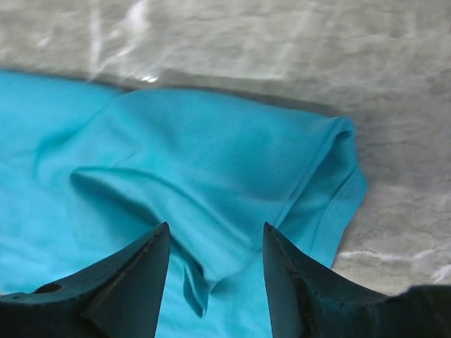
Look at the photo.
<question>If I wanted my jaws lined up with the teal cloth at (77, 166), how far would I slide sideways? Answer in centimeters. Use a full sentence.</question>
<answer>The horizontal offset in the image from the tool tip to the teal cloth at (77, 166) is 9.7cm to the left.</answer>
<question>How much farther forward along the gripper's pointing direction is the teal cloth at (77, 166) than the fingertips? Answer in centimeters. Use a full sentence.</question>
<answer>Along where the gripper points, the separation between its tips and the teal cloth at (77, 166) is 7.1cm.</answer>
